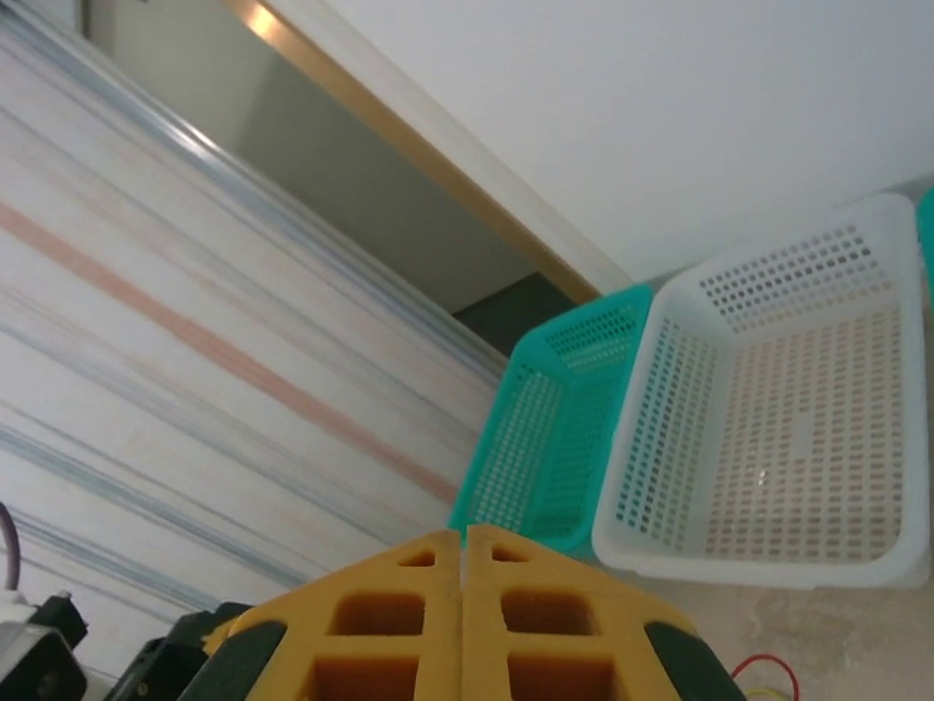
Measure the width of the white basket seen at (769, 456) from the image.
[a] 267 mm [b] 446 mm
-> [a]
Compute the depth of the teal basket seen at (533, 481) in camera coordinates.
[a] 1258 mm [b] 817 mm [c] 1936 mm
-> [b]
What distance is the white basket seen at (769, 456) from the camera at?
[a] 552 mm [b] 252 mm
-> [a]
